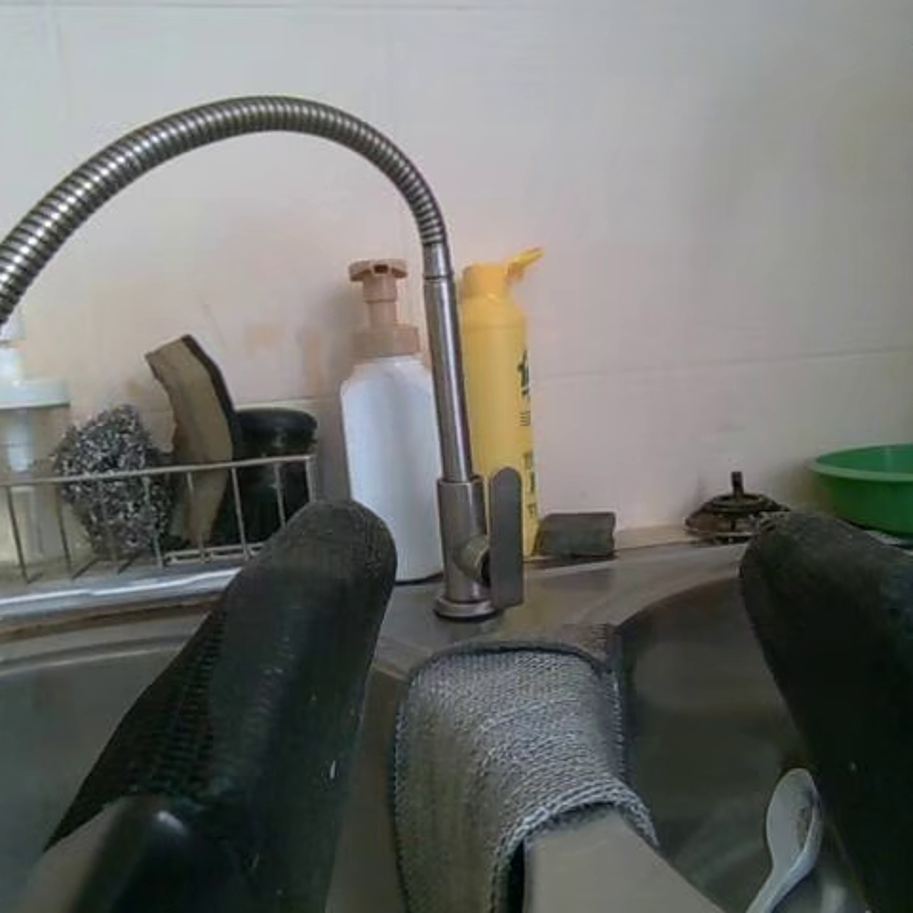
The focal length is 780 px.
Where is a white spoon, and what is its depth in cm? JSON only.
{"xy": [794, 813], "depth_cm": 46.4}
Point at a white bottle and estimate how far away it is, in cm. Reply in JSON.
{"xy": [388, 407], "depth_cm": 45.5}
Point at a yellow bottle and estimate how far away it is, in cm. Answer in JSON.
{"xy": [489, 318], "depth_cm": 48.5}
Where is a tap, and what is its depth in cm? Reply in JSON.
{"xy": [482, 552], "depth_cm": 39.5}
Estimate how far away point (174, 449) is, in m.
0.44
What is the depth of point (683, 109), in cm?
54.7
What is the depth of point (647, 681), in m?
0.43
